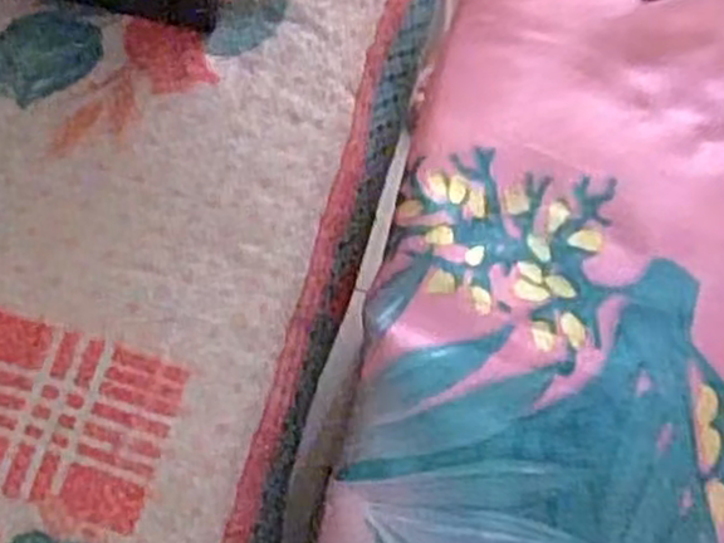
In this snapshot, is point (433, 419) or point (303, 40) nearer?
point (433, 419)

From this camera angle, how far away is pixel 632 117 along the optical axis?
505 millimetres

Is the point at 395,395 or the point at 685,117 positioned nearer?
the point at 395,395

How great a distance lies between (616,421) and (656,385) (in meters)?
0.028

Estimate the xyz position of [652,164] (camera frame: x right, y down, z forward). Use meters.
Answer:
(0.137, -0.051, 0.495)

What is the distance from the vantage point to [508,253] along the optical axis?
1.512ft

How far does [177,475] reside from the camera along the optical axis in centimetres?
41.0

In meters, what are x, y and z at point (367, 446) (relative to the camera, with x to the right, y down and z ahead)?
(0.001, 0.077, 0.410)

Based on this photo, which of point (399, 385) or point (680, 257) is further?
point (680, 257)

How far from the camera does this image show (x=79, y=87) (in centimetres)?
44.8

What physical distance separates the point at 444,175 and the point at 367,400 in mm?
120

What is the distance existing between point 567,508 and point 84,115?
287 millimetres

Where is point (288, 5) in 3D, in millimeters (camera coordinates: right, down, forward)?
(-40, -138, 493)

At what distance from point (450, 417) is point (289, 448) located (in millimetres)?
94

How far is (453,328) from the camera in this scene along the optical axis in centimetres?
43.5

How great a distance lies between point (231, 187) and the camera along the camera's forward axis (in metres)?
0.454

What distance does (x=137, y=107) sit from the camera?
0.450 m

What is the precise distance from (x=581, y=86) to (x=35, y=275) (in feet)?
0.947

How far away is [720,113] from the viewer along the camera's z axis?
0.515 meters

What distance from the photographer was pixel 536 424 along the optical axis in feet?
1.408

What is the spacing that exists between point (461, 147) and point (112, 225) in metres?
0.174
